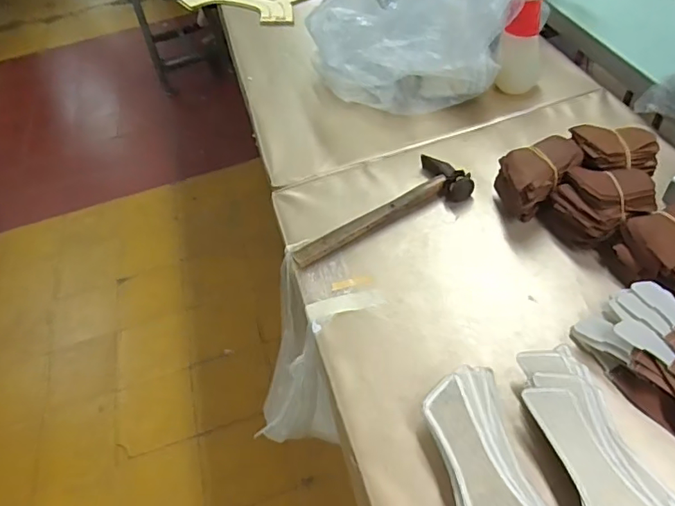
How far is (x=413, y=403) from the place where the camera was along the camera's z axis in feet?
1.623

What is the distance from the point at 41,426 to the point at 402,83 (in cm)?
127.2

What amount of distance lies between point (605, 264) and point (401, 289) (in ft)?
0.748

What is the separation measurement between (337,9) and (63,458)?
126.3 cm

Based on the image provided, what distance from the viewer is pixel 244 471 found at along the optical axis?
3.980 ft

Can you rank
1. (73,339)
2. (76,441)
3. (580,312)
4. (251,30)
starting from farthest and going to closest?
(73,339) → (76,441) → (251,30) → (580,312)

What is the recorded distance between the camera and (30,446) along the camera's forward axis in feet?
4.496

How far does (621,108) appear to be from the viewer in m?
0.719

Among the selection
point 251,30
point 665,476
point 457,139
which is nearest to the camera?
point 665,476

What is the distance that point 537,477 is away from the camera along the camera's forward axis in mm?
429

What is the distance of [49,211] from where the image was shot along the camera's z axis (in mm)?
2175

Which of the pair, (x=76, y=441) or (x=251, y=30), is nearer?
(x=251, y=30)

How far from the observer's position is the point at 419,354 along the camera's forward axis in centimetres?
52.9

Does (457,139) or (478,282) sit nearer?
(478,282)

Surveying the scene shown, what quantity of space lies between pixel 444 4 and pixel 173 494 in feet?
3.871

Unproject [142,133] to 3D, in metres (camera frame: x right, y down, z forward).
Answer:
(-0.825, -0.510, 2.261)

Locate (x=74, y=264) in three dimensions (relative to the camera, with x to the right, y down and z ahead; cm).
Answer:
(-83.9, 3.6, 172.3)

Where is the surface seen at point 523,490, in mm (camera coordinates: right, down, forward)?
(147, 188, 396)

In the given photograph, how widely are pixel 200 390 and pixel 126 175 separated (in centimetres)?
113.9

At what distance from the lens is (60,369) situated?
1469 millimetres

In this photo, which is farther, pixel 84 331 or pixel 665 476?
pixel 84 331

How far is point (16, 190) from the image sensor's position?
7.150 feet

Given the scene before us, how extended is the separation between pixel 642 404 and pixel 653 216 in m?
0.199
